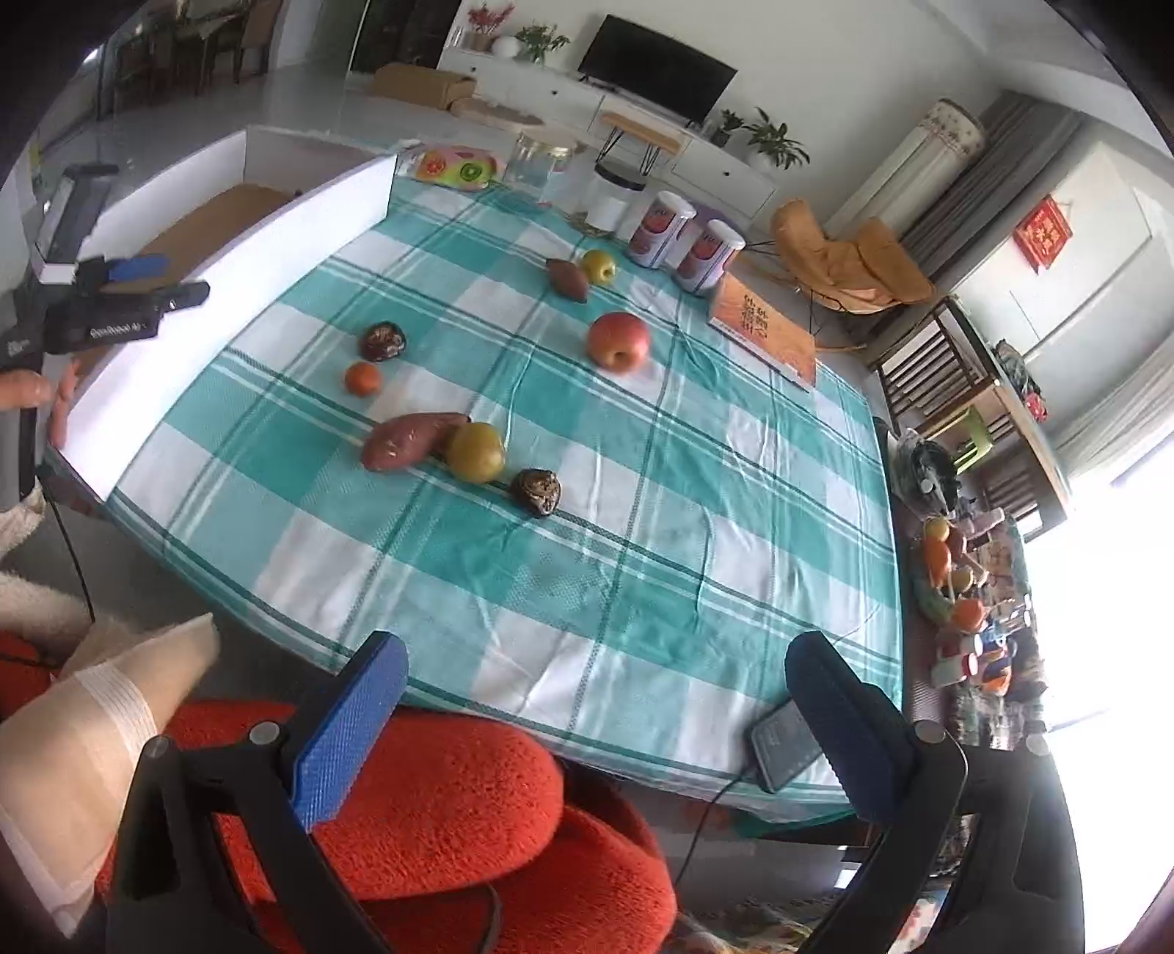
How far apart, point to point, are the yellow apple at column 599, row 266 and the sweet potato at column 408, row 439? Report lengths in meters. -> The distance is about 0.358 meters.
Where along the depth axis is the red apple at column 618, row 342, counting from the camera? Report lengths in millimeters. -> The camera is 443 millimeters from the red apple at column 618, row 342.
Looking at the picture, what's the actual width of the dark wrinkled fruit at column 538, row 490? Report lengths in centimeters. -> I'd say 4.2 centimeters.
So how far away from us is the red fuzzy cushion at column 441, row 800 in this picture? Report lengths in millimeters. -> Roughly 211 millimeters from the viewpoint.
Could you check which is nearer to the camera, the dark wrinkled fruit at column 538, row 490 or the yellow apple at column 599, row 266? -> The dark wrinkled fruit is closer.
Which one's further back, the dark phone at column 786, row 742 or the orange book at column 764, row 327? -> The orange book sits farther back.
